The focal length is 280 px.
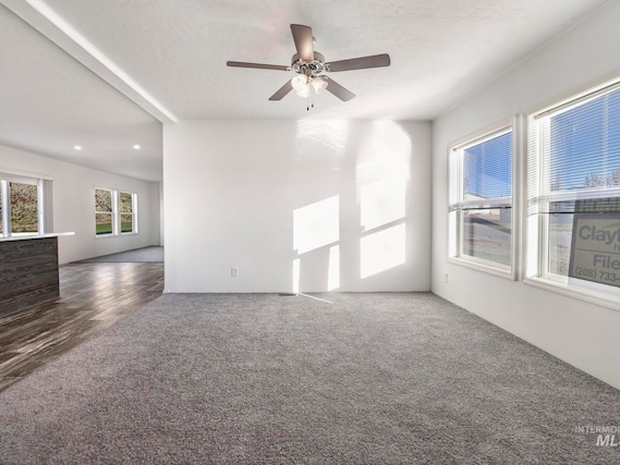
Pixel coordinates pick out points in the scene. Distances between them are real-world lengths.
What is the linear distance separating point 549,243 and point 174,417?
3.27 meters

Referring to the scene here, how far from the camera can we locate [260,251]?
4335 millimetres

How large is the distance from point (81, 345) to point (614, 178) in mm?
4467

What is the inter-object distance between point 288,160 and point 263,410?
3.38 meters

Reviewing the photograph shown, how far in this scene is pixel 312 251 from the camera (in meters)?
4.36

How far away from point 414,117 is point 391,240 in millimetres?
1839

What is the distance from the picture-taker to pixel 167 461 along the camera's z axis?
1.33 m

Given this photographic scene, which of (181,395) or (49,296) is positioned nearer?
(181,395)

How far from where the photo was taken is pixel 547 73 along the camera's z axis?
8.08 ft

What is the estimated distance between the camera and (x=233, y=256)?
14.2 feet

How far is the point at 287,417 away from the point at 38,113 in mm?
5095

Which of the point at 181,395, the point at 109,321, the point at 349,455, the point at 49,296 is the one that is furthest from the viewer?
the point at 49,296

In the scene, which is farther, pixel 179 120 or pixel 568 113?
pixel 179 120

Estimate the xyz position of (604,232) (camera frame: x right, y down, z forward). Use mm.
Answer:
(2120, 1, 2089)

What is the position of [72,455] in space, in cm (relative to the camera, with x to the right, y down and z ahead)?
(-114, 107, 134)

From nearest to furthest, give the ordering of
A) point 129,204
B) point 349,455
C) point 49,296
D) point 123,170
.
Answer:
point 349,455 < point 49,296 < point 123,170 < point 129,204

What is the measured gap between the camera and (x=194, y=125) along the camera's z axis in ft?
14.0

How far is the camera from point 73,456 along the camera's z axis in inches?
52.6

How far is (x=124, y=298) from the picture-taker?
401 centimetres

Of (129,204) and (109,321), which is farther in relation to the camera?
(129,204)

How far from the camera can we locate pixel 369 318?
3.30 m

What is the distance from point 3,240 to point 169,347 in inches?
108

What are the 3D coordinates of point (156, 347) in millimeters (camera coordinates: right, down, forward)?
(-1359, 1022, 2487)
